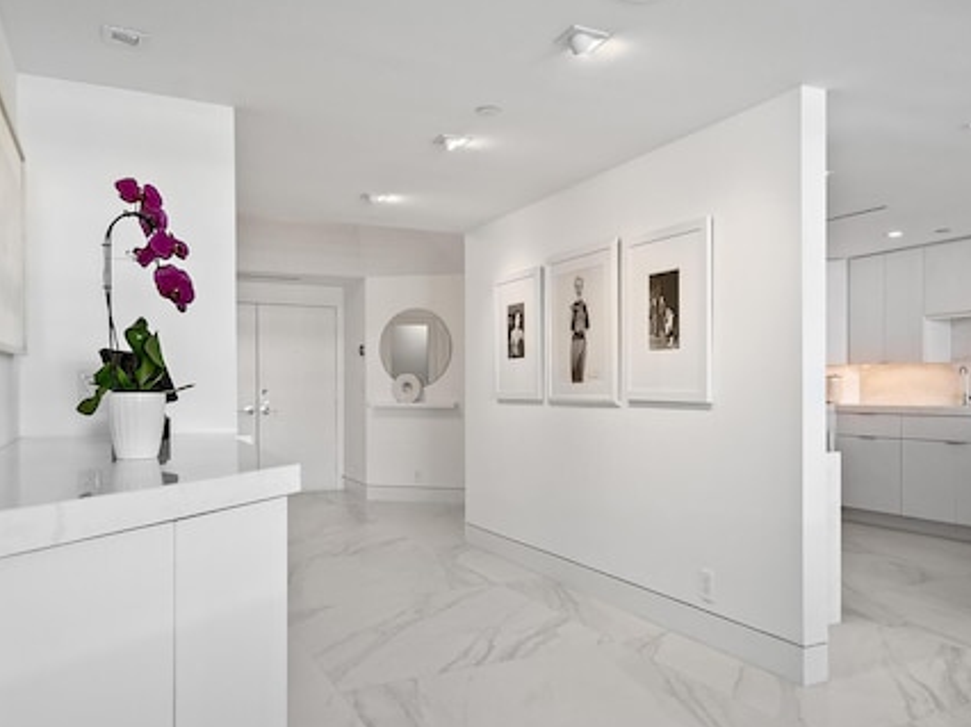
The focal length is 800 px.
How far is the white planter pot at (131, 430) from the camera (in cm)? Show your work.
Edges: (135, 391), (135, 461)
Real size ≈ 17.6 cm
Size in the image = 461 − 391 = 70 px
Depth = focal length × real size / size in the image = 800 × 17.6 / 70 = 201.1 cm
